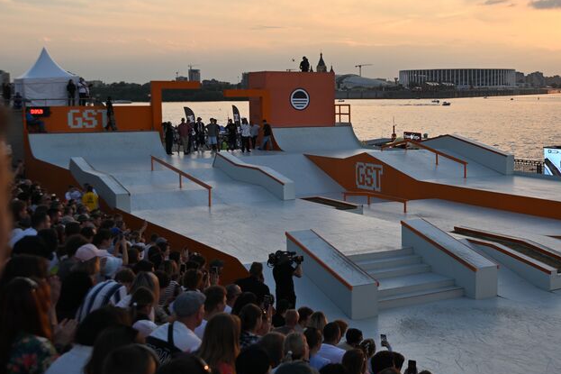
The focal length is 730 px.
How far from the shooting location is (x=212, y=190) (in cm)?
2119

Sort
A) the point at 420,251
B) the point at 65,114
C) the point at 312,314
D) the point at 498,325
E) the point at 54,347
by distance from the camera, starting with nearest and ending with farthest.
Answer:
the point at 54,347 → the point at 312,314 → the point at 498,325 → the point at 420,251 → the point at 65,114

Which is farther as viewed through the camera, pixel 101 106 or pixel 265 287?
pixel 101 106

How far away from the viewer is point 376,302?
11.2 meters

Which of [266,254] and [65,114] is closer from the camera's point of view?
[266,254]

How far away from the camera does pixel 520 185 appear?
2194 centimetres

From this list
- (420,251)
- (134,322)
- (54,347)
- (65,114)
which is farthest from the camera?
(65,114)

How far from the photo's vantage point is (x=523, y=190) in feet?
67.7

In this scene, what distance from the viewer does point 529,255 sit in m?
13.1

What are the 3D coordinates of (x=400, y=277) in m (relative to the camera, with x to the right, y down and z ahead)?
(2.10, 1.58, 12.62)

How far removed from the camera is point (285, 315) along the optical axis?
7.09 m

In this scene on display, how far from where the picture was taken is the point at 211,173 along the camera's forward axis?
78.6ft

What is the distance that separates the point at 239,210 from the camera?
1880 centimetres

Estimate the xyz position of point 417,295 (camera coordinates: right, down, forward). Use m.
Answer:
(2.27, 1.80, 11.90)

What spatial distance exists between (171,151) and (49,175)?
5.53 m

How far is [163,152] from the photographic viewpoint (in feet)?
89.5

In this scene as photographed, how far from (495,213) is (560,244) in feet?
17.0

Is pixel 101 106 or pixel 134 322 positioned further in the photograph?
pixel 101 106

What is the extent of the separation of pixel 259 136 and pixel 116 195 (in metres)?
10.6

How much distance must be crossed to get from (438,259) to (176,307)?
25.8 ft

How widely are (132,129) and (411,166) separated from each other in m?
10.9

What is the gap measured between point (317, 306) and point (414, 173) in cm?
1279

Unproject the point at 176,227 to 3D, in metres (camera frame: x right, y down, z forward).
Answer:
(-2.23, 0.89, 16.48)
